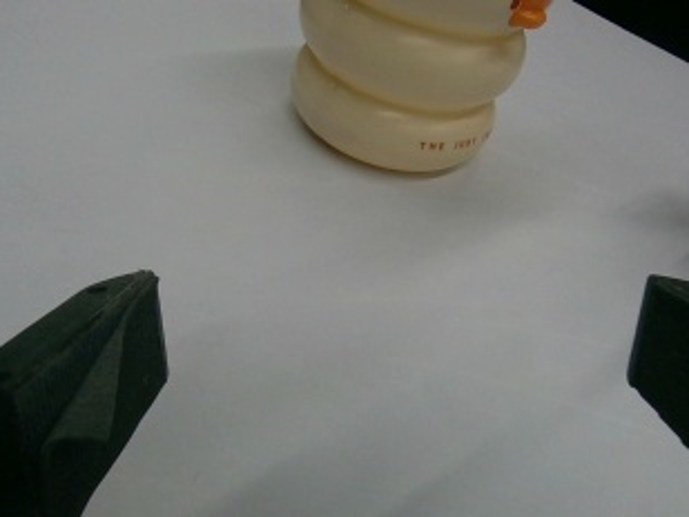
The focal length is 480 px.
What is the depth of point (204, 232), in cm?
17.4
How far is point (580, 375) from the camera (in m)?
0.168
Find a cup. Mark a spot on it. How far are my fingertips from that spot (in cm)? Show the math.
Where the fingertips would meet: pixel (392, 295), depth ≈ 11.2 cm
Cup: pixel (406, 85), depth ≈ 19.0 cm
Forward = object depth - fingertip depth = 19.0 - 11.2 = 7.8 cm
Right of the fingertips ≈ 1.3 cm
Down from the fingertips ≈ -7.8 cm
Distance = √(forward² + right² + down²) = √(7.8² + 1.3² + (-7.8)²) = 11.1 cm
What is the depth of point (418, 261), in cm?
18.9
